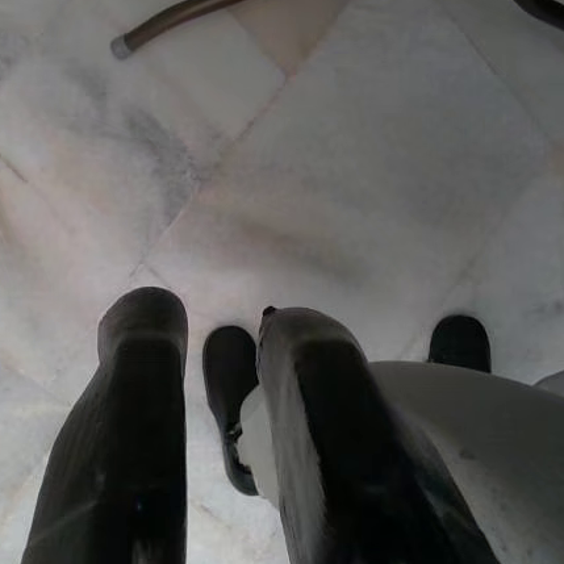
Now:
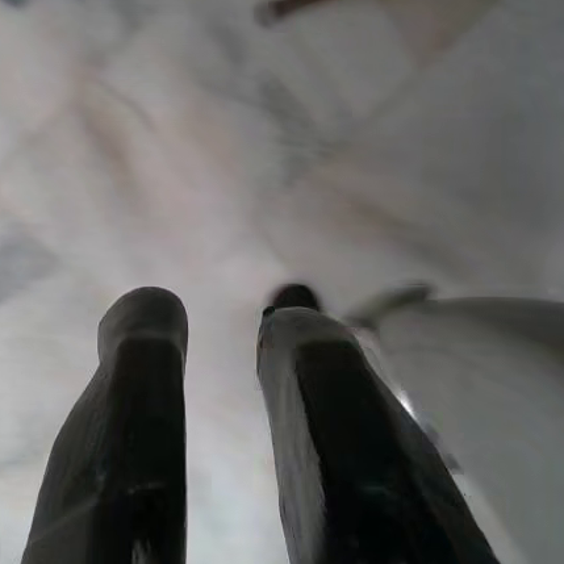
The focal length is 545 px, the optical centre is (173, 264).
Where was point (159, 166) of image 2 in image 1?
[37, 216]
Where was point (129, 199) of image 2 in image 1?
[11, 254]
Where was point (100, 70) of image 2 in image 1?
out of view
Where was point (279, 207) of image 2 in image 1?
[164, 238]
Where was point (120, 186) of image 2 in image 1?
[0, 242]
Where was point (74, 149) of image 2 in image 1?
out of view
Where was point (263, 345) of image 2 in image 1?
on the gripper
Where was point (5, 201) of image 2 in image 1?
out of view
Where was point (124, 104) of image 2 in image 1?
out of view
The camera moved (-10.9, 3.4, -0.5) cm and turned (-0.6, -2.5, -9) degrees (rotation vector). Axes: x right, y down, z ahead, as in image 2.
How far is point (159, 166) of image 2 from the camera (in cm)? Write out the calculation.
In image 1: (37, 216)
Lens distortion: small
With the camera's turn undone = (37, 216) rotated by (0.6, 2.5, 9) degrees = (71, 192)
Shift in x = 71 - 159 = -88 px
Pixels from centre = 71 - 173 = -102 px
Depth = (focal length * move right - pixels from centre * move ahead) / shift = (545 * (-10.9) - (-102) * (-0.5)) / (-88) = (-5940.5 - 51) / (-88) = -5991.5 / (-88) = 68.1 cm
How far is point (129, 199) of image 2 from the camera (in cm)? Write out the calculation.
In image 1: (11, 254)
Lens distortion: small
With the camera's turn undone = (11, 254) rotated by (0.6, 2.5, 9) degrees = (40, 225)
Shift in x = 40 - 129 = -89 px
Pixels from centre = 40 - 173 = -133 px
Depth = (focal length * move right - pixels from centre * move ahead) / shift = (545 * (-10.9) - (-133) * (-0.5)) / (-89) = (-5940.5 - 66.5) / (-89) = -6007 / (-89) = 67.5 cm
